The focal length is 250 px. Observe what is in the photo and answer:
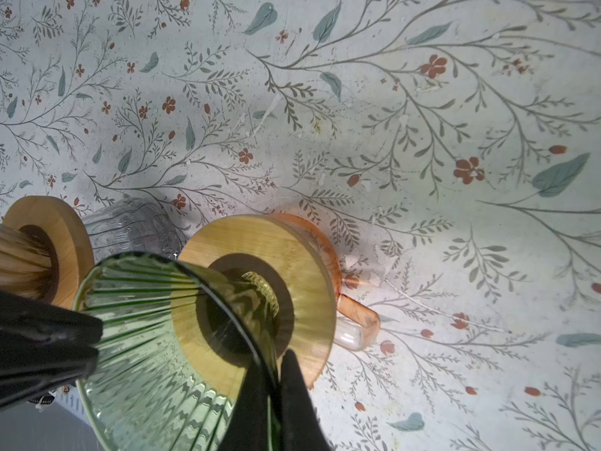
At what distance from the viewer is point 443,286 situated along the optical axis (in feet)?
0.674

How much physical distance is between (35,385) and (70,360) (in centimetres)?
1.3

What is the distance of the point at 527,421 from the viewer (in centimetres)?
20.0

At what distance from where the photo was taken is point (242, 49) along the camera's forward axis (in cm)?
22.9

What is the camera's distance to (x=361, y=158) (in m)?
0.212

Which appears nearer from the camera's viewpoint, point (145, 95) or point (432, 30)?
point (432, 30)

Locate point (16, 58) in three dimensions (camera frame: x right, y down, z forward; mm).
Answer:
(-393, -218, 306)

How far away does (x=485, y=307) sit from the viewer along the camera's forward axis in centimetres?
20.0

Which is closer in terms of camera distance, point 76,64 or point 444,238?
point 444,238

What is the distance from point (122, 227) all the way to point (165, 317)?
13.5 cm

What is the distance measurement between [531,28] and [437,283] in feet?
0.563

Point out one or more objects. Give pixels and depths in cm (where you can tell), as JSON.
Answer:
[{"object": "wooden collar", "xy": [240, 237], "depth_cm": 13.5}, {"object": "glass carafe", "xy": [131, 230]}]

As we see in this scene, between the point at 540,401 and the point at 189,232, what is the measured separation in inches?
12.24

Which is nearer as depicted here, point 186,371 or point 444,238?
point 186,371

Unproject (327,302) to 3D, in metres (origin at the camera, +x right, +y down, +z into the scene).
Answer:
(0.012, 0.035, 0.126)

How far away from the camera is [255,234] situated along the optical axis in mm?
132

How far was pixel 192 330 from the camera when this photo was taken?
131mm

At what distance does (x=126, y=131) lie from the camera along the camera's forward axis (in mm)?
269
